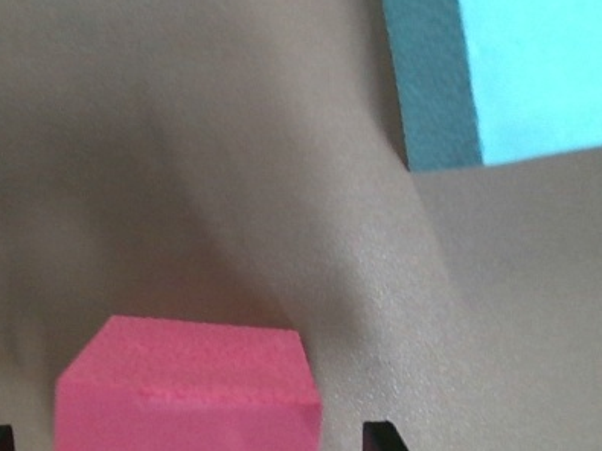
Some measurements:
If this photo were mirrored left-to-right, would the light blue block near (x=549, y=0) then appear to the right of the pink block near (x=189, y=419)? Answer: no
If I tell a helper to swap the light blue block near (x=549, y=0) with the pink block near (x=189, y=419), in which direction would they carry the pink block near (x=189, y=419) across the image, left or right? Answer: right
